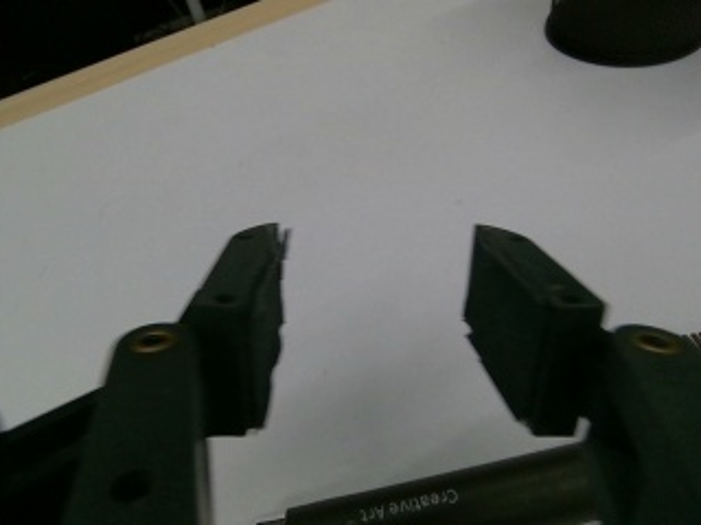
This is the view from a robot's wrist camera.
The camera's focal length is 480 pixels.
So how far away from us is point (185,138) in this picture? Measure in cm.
26.0 centimetres.
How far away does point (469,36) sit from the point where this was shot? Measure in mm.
289 millimetres.
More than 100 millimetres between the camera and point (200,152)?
Yes.
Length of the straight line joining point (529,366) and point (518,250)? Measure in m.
0.024 metres.
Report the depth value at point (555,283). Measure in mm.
83 millimetres.
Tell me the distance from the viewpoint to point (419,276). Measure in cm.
18.1 centimetres.
